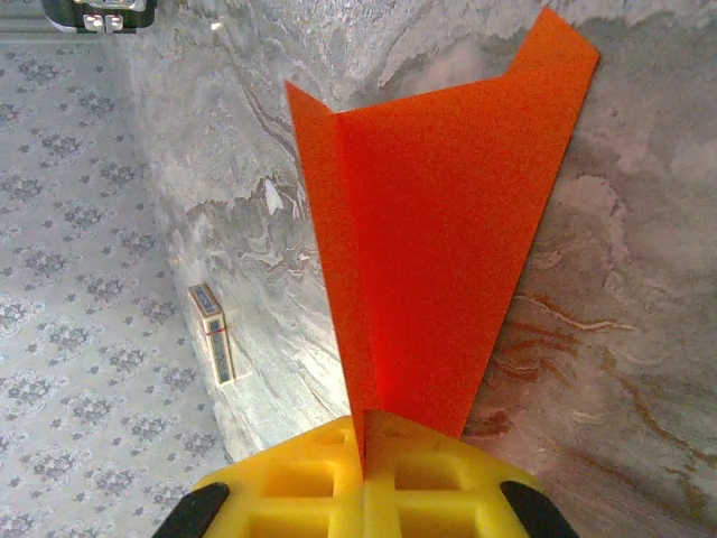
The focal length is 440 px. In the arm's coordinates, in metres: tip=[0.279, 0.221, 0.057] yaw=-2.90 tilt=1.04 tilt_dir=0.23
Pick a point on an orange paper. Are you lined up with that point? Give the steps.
Orange paper: at (429, 185)
Where the gripper would land, going straight down: (505, 368)
Gap right in the picture ≈ -0.022 m
Gap up in the picture ≈ 0.046 m
Picture right, in the arm's axes = (cos(yaw), sin(yaw)) = (cos(-2.90), sin(-2.90)) = (-0.971, -0.239)
Picture up, in the arm's axes = (-sin(yaw), cos(yaw)) = (0.239, -0.971)
Move = gap right × picture right + gap up × picture up = -0.022 × (-0.971, -0.239) + 0.046 × (0.239, -0.971) = (0.032, -0.039) m
Goal = tip + move = (0.279, 0.221) + (0.032, -0.039) = (0.311, 0.182) m
Distance to move = √(0.032² + (-0.039)²) = 0.050 m
Lined up (within 0.02 m)? 0.050 ≥ 0.02, so no
